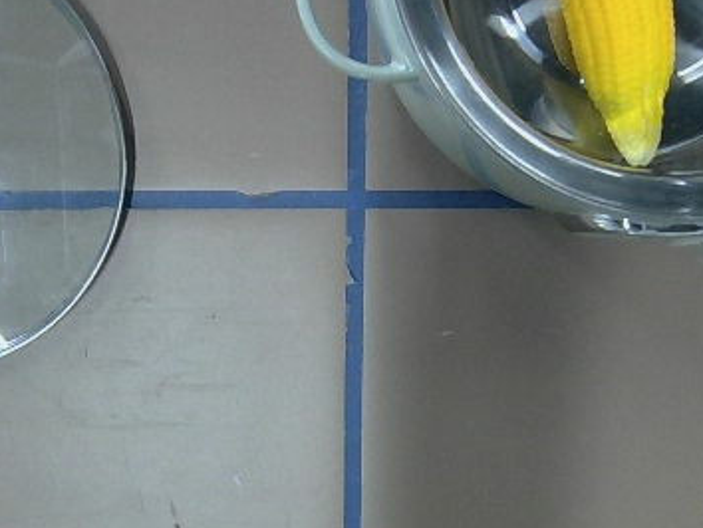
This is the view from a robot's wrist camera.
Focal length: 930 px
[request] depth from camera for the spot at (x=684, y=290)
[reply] about 50.7 centimetres
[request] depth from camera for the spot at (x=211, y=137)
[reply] about 49.6 centimetres
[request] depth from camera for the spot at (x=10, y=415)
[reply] about 51.6 centimetres
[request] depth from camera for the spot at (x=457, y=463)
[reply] about 52.0 centimetres
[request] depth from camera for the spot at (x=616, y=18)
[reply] about 39.9 centimetres
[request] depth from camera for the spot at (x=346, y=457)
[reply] about 52.0 centimetres
